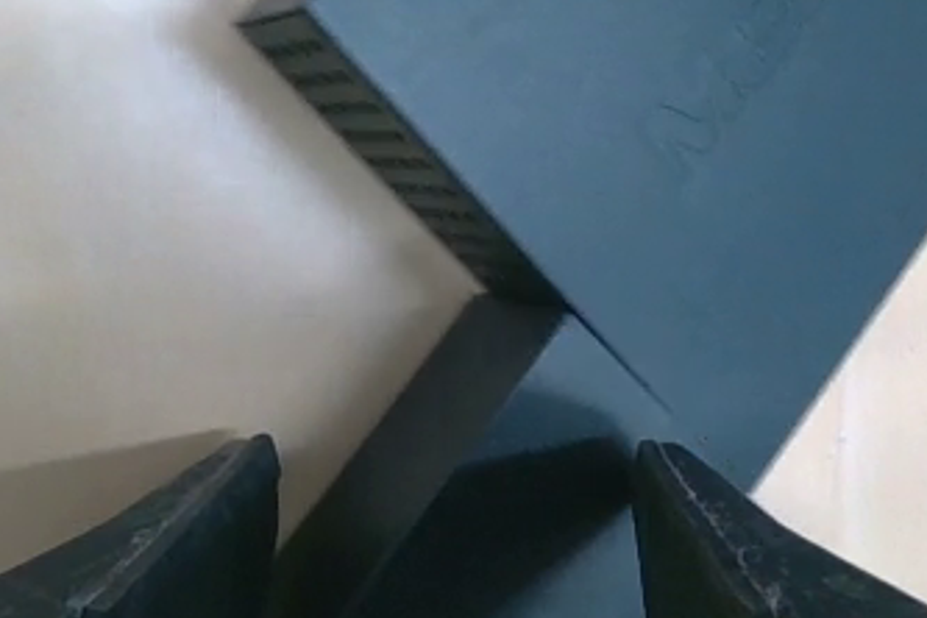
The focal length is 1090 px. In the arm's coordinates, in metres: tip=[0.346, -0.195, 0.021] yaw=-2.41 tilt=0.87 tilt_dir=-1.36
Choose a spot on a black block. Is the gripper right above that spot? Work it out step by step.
Black block: pixel (697, 4)
Where the gripper would land: (449, 460)
Offset right in the image ~ 0.034 m
Offset up in the image ~ 0.061 m
Image right, in the arm's axes = (cos(yaw), sin(yaw)) = (cos(-2.41), sin(-2.41)) = (-0.744, -0.668)
Image up, in the arm's axes = (-sin(yaw), cos(yaw)) = (0.668, -0.744)
Move = offset right * image right + offset up * image up = 0.034 * (-0.744, -0.668) + 0.061 * (0.668, -0.744) = (0.015, -0.068) m
New position = tip + move = (0.346, -0.195) + (0.015, -0.068) = (0.361, -0.263) m
Distance to move = sqrt(0.015**2 + (-0.068)**2) = 0.070 m
Lined up (within 0.02 m)? 0.070 >= 0.02, so no
